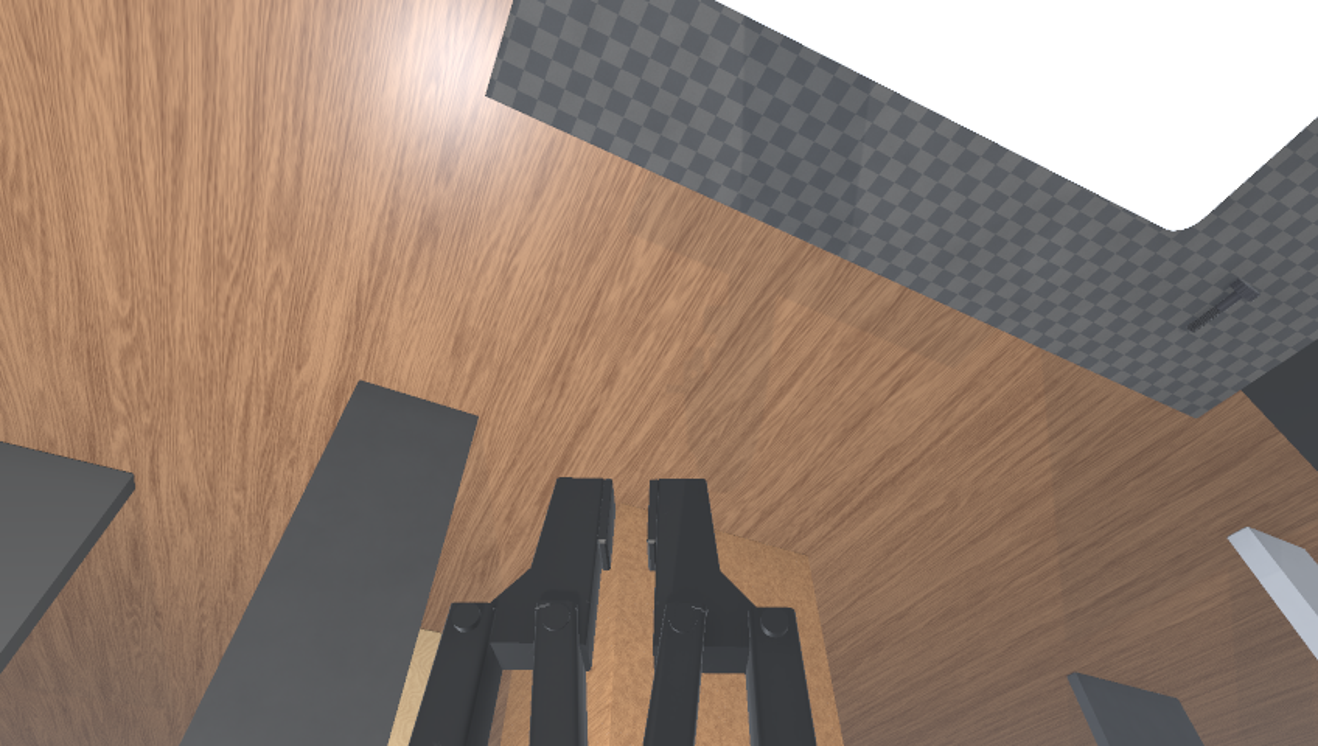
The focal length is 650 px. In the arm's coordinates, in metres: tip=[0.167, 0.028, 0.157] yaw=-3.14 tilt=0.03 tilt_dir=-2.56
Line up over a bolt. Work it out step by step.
Bolt: at (1225, 303)
Spot straight below the gripper: (647, 87)
Gap right in the image ~ 0.339 m
Gap up in the image ~ -0.127 m
Image right, in the arm's axes = (cos(yaw), sin(yaw)) = (cos(-3.14), sin(-3.14)) = (-1.000, -0.002)
Image up, in the arm's axes = (-sin(yaw), cos(yaw)) = (0.002, -1.000)
Move = gap right * image right + gap up * image up = 0.339 * (-1.000, -0.002) + (-0.127) * (0.002, -1.000) = (-0.339, 0.126) m
Target = tip + move = (0.167, 0.028) + (-0.339, 0.126) = (-0.172, 0.154) m
Distance to move = sqrt((-0.339)**2 + 0.126**2) = 0.362 m
Lined up to begin with (within 0.02 m)? 0.362 >= 0.02, so no
